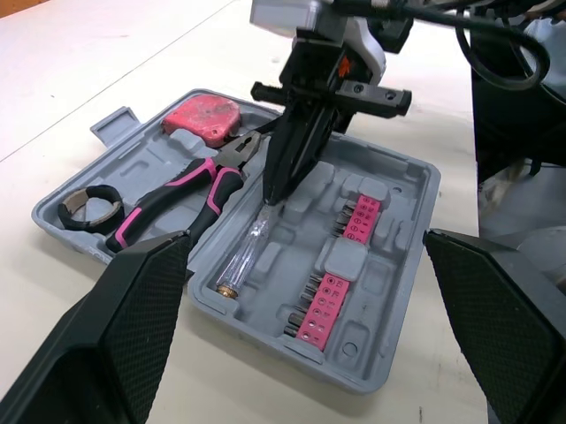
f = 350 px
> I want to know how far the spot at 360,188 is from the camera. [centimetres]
26.4 centimetres
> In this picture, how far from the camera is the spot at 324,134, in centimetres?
22.6 centimetres
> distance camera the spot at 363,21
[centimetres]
19.4 centimetres
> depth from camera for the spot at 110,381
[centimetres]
6.1 centimetres
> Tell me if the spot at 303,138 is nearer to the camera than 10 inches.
yes
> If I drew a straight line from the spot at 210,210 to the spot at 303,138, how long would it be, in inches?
3.3 inches
